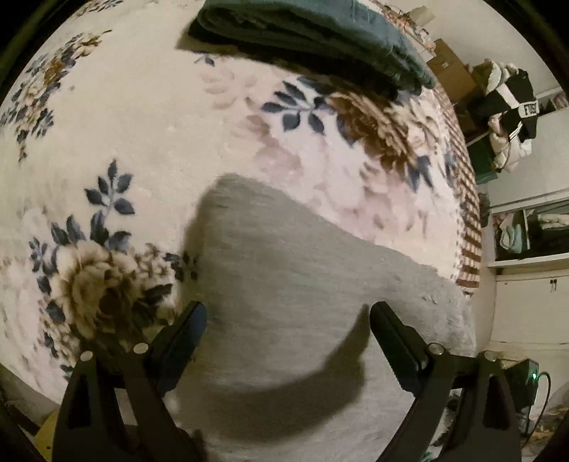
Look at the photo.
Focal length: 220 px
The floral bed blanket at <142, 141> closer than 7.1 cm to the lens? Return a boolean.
false

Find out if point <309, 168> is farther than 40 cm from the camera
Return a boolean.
false

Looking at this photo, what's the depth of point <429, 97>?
~30.3 cm

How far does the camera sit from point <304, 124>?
~18.0 cm

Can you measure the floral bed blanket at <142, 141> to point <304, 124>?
~14.1 cm

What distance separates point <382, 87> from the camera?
~21.9 cm

